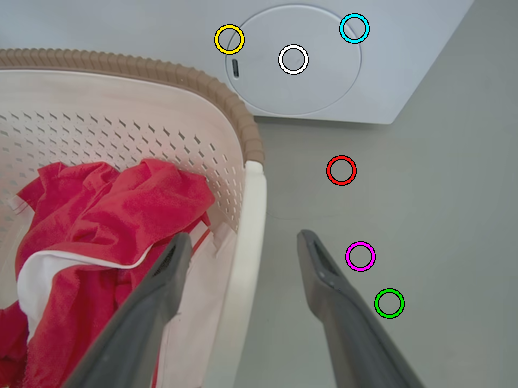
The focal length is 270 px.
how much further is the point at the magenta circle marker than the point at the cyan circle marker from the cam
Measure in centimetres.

The point at the magenta circle marker sits 10.0 cm further back.

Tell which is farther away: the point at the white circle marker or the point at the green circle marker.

The point at the green circle marker is further away.

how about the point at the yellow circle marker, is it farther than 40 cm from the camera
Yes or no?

No.

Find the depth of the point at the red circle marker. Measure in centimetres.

Maybe 29.3 cm.

